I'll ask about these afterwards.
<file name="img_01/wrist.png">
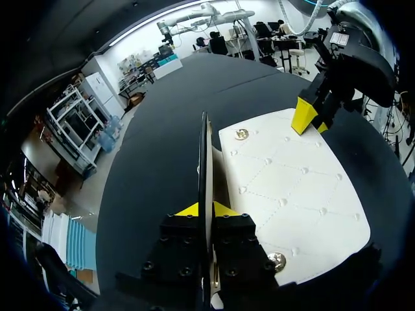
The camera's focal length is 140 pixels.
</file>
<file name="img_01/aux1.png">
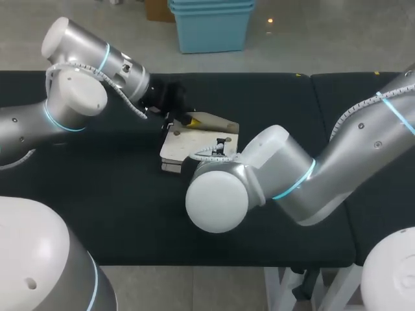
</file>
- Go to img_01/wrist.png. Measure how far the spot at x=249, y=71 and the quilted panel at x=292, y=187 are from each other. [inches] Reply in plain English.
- The straight-line distance between the spot at x=249, y=71 and the quilted panel at x=292, y=187 is 20.7 inches.
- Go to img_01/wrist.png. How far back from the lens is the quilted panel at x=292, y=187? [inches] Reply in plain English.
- Seen from the camera, the quilted panel at x=292, y=187 lies at a depth of 4.1 inches.
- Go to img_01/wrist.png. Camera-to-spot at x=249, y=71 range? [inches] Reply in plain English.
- The distance from the camera to the spot at x=249, y=71 is 18.5 inches.
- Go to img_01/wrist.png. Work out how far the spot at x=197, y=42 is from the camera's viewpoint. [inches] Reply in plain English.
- The spot at x=197, y=42 lies at roughly 145.9 inches from the camera.
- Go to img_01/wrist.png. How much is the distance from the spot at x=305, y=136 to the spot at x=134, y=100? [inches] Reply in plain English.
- The straight-line distance between the spot at x=305, y=136 and the spot at x=134, y=100 is 204.0 inches.
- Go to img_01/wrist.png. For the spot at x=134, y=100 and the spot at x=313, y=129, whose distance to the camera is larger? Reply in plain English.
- Of the spot at x=134, y=100 and the spot at x=313, y=129, the more remote from the camera is the spot at x=134, y=100.
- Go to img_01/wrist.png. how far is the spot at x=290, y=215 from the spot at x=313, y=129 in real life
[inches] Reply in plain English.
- The spot at x=313, y=129 and the spot at x=290, y=215 sit about 4.6 inches from each other.
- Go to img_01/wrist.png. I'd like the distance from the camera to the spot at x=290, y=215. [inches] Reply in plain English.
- The depth of the spot at x=290, y=215 is 3.6 inches.
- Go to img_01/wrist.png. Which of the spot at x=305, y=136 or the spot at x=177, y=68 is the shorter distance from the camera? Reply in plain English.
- Checking the spot at x=305, y=136 against the spot at x=177, y=68, the one with less depth is the spot at x=305, y=136.
